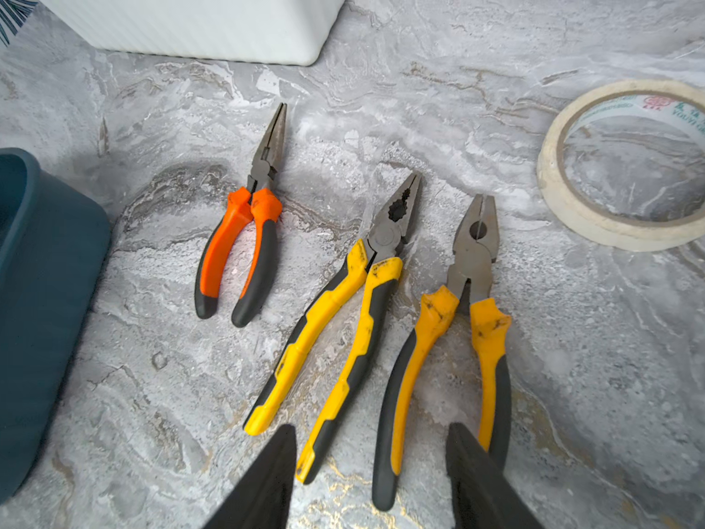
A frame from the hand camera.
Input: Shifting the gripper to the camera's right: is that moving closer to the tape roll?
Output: yes
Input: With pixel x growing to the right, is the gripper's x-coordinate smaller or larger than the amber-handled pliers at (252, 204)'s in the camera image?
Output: larger
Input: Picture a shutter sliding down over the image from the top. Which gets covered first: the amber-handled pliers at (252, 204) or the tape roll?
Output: the tape roll
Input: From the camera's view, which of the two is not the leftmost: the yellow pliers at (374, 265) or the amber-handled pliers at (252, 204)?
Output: the yellow pliers
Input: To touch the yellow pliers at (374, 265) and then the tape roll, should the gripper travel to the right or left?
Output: right
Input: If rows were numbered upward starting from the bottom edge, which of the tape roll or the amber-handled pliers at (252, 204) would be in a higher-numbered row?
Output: the tape roll
